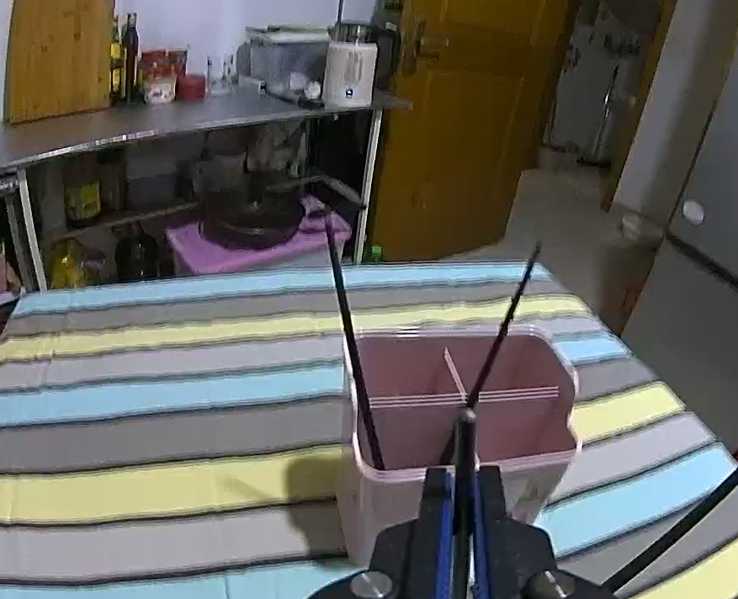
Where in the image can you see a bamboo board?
[61, 40]

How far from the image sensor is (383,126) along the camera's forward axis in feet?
5.362

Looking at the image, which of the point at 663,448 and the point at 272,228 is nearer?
the point at 663,448

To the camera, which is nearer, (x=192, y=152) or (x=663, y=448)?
(x=663, y=448)

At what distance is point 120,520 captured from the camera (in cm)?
33.8

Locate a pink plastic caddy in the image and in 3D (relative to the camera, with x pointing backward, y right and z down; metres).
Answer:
(534, 377), at (-0.354, 0.118, 0.055)

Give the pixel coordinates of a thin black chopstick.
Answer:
[461, 553]

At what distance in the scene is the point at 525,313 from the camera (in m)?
0.630

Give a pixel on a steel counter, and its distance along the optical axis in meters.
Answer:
[171,133], 1.112 meters

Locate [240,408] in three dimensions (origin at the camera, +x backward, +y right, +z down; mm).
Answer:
(-446, -117, 94)

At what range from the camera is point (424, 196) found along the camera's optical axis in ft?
6.270

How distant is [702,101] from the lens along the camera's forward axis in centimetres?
231.7

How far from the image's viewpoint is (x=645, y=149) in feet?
9.004

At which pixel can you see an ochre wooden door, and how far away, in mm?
(492, 49), 1707 mm

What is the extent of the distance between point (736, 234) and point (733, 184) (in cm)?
12.4

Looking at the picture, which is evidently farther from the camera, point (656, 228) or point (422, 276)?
point (656, 228)

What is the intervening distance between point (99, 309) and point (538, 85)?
1.956m

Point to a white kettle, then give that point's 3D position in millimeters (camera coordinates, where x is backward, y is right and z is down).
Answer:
(352, 70), at (-1339, -66, -633)

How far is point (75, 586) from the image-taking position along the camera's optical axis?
0.285m

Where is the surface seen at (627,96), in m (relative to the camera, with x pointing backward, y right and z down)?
(-3.507, 1.956, -1.667)

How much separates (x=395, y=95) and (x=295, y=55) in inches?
13.87

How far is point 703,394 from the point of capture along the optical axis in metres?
1.176

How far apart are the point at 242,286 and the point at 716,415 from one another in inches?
49.33
